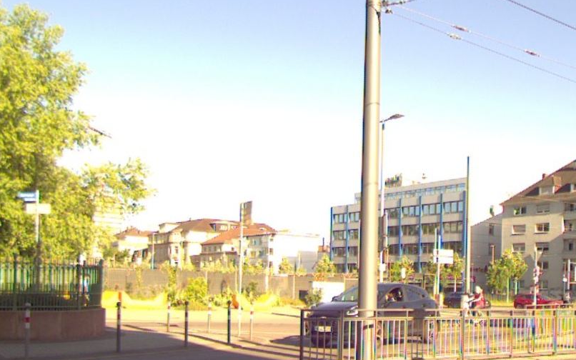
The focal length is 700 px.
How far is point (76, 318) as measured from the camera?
16.8m

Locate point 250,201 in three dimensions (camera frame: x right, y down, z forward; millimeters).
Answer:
(-1047, 607, 19996)

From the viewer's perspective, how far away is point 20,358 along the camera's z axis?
12.4m

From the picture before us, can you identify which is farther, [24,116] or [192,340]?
[24,116]

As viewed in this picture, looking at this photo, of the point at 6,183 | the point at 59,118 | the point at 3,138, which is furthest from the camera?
the point at 59,118

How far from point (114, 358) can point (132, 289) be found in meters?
35.6

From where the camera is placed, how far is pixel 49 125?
2026 inches

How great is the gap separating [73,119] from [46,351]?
165 ft

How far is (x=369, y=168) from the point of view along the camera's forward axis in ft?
39.6

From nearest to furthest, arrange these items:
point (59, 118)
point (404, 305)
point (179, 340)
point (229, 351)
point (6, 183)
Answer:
point (404, 305)
point (229, 351)
point (179, 340)
point (6, 183)
point (59, 118)

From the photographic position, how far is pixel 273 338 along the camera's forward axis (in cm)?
1721

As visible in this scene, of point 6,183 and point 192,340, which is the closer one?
point 192,340

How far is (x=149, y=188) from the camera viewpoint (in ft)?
198

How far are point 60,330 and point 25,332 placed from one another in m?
0.87

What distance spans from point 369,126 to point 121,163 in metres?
49.1

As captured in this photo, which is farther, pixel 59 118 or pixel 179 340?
pixel 59 118

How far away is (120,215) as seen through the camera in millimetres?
60399

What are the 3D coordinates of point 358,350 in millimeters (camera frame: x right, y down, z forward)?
(1188, 2741, 11548)

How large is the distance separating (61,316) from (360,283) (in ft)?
26.4

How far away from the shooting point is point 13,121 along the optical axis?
171ft

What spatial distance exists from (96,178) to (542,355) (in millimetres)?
51756

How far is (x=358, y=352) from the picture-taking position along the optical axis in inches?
457

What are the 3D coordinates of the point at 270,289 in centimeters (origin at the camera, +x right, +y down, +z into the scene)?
(-125, 779, 5163)
